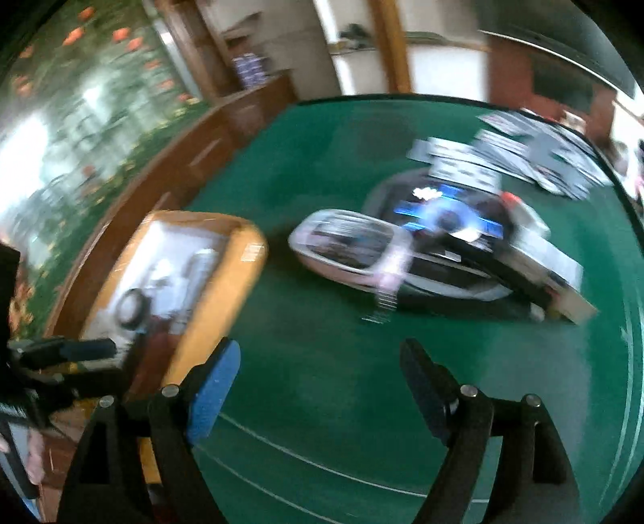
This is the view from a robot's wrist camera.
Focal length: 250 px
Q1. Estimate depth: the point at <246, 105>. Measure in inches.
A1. 44.3

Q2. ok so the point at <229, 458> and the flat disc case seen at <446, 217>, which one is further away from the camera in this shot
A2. flat disc case seen at <446, 217>

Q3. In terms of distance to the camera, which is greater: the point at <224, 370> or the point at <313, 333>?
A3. point at <313, 333>

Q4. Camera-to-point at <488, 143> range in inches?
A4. 11.7

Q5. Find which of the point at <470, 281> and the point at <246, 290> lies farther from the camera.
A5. point at <246, 290>

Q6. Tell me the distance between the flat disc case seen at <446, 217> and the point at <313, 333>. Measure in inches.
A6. 7.3

